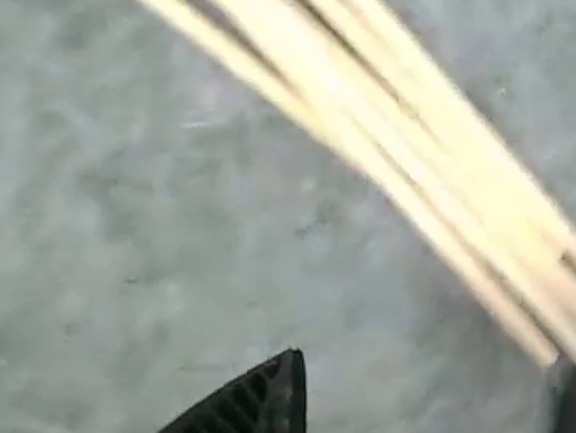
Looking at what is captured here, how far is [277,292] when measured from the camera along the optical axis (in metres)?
0.193

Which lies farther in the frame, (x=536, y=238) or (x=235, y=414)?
(x=536, y=238)

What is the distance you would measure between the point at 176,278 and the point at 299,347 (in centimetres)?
4.2

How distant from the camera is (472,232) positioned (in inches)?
7.48

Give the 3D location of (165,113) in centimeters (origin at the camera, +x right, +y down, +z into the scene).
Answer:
(-3.1, -2.6, 17.6)

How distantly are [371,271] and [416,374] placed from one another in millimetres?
38

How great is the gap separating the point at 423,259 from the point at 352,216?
2.5cm

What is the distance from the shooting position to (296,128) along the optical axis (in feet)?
0.586

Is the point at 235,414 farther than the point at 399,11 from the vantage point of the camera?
No

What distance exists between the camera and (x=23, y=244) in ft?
0.613

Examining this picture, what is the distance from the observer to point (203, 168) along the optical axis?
0.594ft

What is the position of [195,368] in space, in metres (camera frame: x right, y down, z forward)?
(-0.027, 0.045, 0.200)

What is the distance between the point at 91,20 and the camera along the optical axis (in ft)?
0.554

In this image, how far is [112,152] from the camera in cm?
17.9

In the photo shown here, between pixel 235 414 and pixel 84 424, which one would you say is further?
pixel 84 424

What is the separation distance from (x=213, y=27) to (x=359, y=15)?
36 mm

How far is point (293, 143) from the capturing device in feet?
0.590

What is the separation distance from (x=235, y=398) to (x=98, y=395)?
3.92 inches

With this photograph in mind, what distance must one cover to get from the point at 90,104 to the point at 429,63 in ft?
0.283

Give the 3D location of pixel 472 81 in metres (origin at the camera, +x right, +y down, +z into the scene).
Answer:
(0.048, -0.035, 0.177)

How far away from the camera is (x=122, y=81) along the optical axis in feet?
0.569
